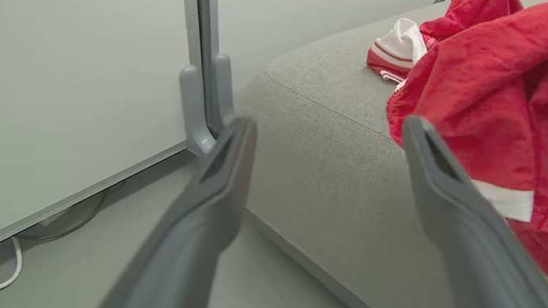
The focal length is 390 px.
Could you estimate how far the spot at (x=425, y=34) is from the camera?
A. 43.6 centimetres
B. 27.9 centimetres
A. 43.6 centimetres
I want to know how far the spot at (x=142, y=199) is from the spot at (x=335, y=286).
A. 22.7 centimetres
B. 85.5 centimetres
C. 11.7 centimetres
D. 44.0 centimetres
D. 44.0 centimetres
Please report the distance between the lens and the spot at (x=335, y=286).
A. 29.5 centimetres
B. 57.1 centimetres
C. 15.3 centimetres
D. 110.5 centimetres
B. 57.1 centimetres
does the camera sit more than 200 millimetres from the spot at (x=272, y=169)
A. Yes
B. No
A. Yes
